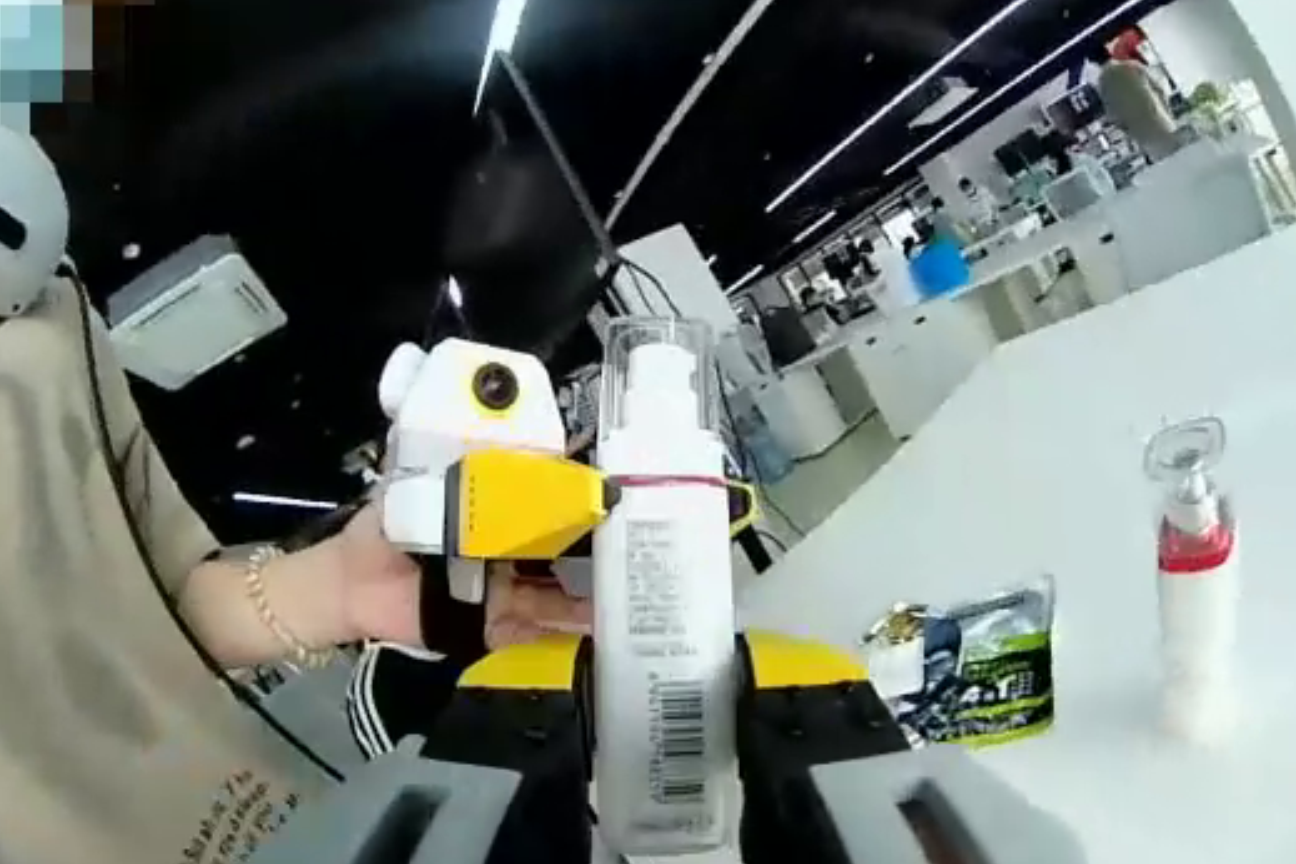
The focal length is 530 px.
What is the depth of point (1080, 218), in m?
1.963
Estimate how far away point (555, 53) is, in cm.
225.7
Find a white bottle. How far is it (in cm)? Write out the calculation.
Location: (660, 548)
Opposite edges: (595, 585), (730, 585)
Apparent span = 730 − 595 = 135 px
True span ≈ 2.8 cm
Depth = focal length × true span / apparent span = 530 × 2.8 / 135 = 11.0 cm
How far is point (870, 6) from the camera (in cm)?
265.3
